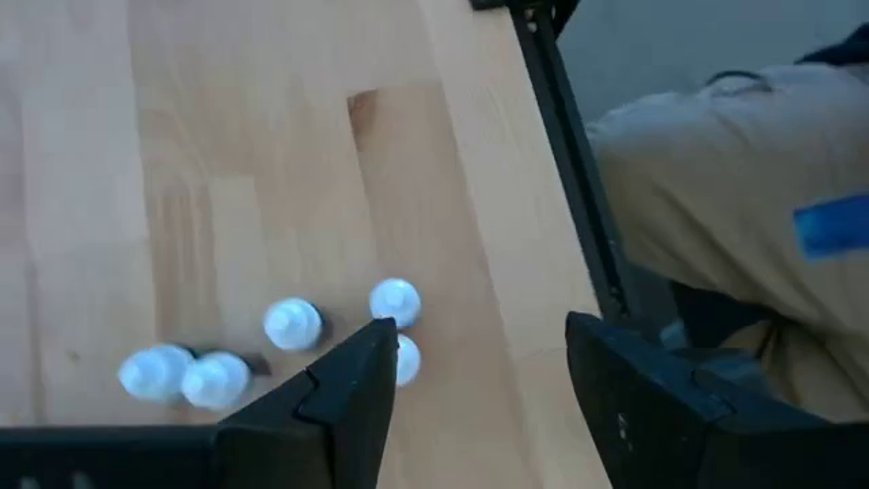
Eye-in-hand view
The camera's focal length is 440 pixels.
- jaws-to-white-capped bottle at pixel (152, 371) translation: 9.8 centimeters left, then 2.6 centimeters down, then 1.7 centimeters forward
